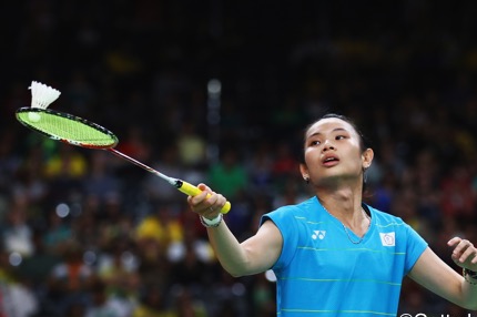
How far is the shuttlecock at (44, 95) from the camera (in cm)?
939.8
